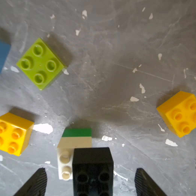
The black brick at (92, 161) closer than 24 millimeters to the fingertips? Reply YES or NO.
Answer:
YES
